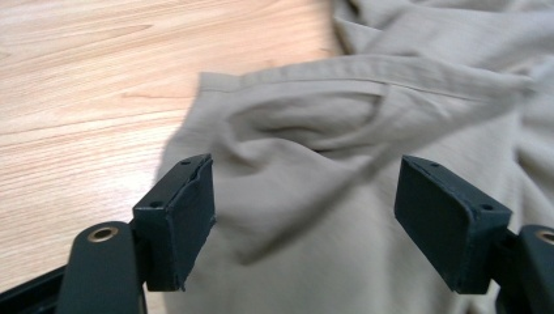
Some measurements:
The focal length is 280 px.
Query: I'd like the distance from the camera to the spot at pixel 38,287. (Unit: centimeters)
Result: The depth is 5.8 cm.
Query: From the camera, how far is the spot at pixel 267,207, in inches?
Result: The spot at pixel 267,207 sits about 5.6 in away.
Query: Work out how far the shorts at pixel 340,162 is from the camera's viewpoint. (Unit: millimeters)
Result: Maybe 162 mm.
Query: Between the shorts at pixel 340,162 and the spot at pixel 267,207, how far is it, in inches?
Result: ~2.0 in
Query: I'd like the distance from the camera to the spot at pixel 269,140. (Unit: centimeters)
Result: Estimated at 16.7 cm.
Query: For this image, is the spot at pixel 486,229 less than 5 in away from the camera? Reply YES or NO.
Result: YES
